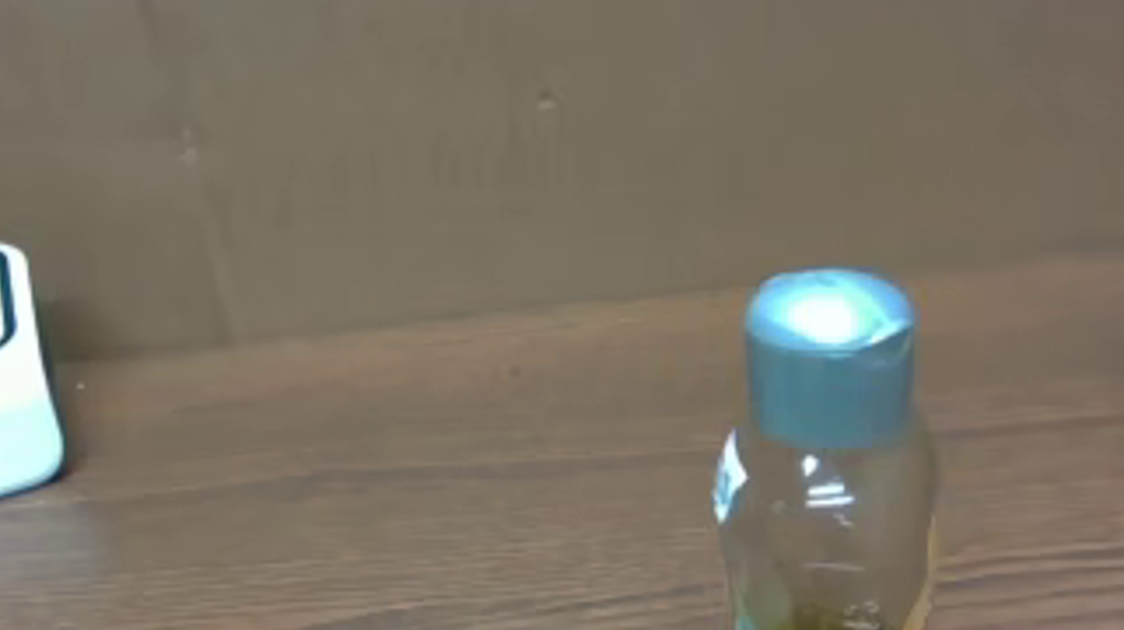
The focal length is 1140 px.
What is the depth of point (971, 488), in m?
0.42
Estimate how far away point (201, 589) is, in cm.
44.0
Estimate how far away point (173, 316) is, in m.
0.66
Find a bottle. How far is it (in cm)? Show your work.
Position in the image: (824, 495)
Edges: (723, 547), (933, 547)
Size in the image = 933 − 723 = 210 px
Real size ≈ 4.0 cm
Distance = focal length × real size ÷ size in the image = 1140 × 4.0 ÷ 210 = 21.7 cm
